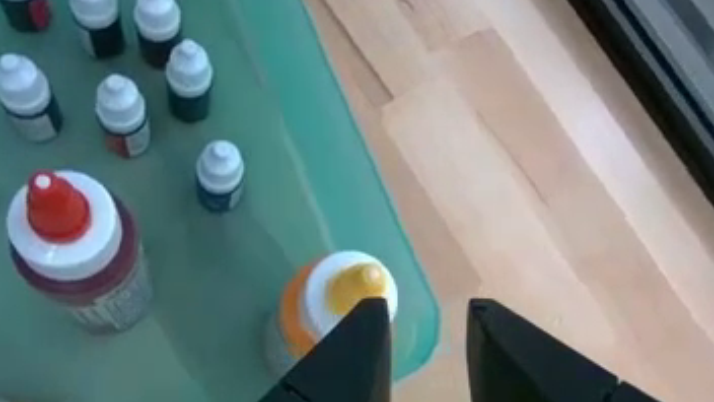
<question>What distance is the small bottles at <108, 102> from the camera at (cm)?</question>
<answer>roughly 25 centimetres</answer>
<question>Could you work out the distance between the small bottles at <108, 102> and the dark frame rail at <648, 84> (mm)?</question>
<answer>roughly 271 millimetres</answer>
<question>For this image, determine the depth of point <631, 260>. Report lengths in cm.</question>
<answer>roughly 32 centimetres</answer>
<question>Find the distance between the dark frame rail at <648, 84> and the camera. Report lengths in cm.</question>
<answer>roughly 35 centimetres</answer>
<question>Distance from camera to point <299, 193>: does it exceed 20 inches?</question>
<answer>no</answer>
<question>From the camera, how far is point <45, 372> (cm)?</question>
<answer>roughly 25 centimetres</answer>
